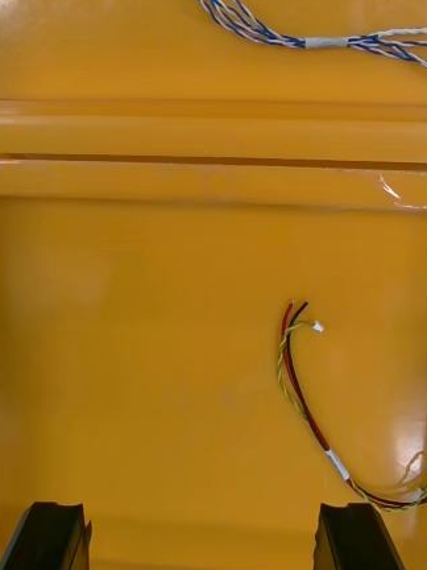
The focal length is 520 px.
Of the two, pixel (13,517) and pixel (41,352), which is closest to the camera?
Pixel (41,352)
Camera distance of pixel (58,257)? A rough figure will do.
29 centimetres
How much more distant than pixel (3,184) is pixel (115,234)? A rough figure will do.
7 centimetres
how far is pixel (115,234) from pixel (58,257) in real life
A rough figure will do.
4 centimetres
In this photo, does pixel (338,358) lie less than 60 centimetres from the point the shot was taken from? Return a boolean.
True
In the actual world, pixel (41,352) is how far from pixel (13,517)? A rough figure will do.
13 centimetres
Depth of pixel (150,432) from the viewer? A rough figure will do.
32 centimetres
